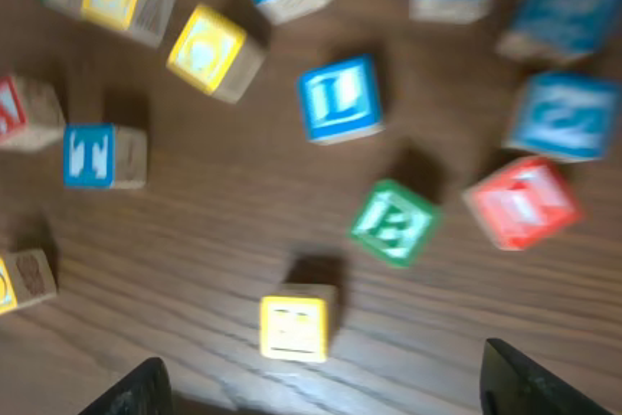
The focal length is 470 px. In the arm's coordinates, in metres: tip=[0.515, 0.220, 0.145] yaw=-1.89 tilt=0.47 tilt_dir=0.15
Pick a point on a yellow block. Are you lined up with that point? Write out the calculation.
Yellow block: at (212, 38)
Where the gripper would land: (380, 284)
Offset right in the image ≈ -0.075 m
Offset up in the image ≈ 0.118 m
Image right, in the arm's axes = (cos(yaw), sin(yaw)) = (cos(-1.89), sin(-1.89)) = (-0.314, -0.949)
Image up, in the arm's axes = (-sin(yaw), cos(yaw)) = (0.949, -0.314)
Move = offset right × image right + offset up × image up = -0.075 × (-0.314, -0.949) + 0.118 × (0.949, -0.314) = (0.136, 0.034) m
Target = tip + move = (0.515, 0.220) + (0.136, 0.034) = (0.651, 0.254) m
Distance to move = √(0.136² + 0.034²) = 0.140 m
Lined up (within 0.02 m)? 0.140 ≥ 0.02, so no
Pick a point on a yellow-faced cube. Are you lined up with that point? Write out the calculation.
Yellow-faced cube: at (10, 280)
Where the gripper would land: (380, 284)
Offset right in the image ≈ -0.200 m
Offset up in the image ≈ -0.001 m
Image right, in the arm's axes = (cos(yaw), sin(yaw)) = (cos(-1.89), sin(-1.89)) = (-0.314, -0.949)
Image up, in the arm's axes = (-sin(yaw), cos(yaw)) = (0.949, -0.314)
Move = offset right × image right + offset up × image up = -0.200 × (-0.314, -0.949) + (-0.001) × (0.949, -0.314) = (0.062, 0.190) m
Target = tip + move = (0.515, 0.220) + (0.062, 0.190) = (0.577, 0.410) m
Distance to move = √(0.062² + 0.190²) = 0.200 m
Lined up (within 0.02 m)? 0.200 ≥ 0.02, so no
